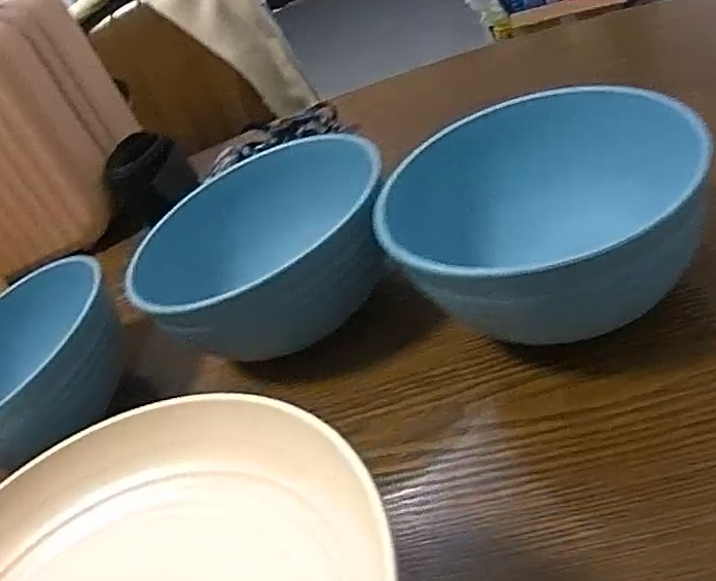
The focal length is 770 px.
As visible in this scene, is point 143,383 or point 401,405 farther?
point 143,383

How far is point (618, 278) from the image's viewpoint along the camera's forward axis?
0.276m

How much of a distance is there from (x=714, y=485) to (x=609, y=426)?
53 millimetres

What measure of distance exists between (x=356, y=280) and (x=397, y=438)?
0.274 ft

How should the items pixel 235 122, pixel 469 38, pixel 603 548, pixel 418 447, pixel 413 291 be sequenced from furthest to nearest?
1. pixel 469 38
2. pixel 235 122
3. pixel 413 291
4. pixel 418 447
5. pixel 603 548

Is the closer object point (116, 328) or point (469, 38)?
point (116, 328)

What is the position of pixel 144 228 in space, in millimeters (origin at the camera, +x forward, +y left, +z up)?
(664, 189, 59)

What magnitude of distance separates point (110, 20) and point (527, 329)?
2.339 feet

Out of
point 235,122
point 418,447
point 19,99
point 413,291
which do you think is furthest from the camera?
point 235,122

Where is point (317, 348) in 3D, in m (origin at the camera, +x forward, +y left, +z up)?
(0.414, 0.022, -0.031)

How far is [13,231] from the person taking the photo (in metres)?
0.645

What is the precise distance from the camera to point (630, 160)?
1.167ft

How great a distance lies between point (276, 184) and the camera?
464 mm

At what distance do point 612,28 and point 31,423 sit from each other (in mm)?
541

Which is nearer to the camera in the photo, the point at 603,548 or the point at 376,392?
the point at 603,548

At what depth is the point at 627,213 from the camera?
36.3 cm

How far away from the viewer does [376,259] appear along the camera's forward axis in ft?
1.265

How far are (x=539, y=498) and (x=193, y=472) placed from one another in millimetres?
137

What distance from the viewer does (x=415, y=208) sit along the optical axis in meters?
0.368

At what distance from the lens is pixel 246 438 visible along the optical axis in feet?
0.673

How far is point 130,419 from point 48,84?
1.566 ft

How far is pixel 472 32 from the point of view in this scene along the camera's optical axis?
3.070 metres

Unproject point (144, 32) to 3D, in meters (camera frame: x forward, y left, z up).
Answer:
(0.818, 0.240, 0.302)
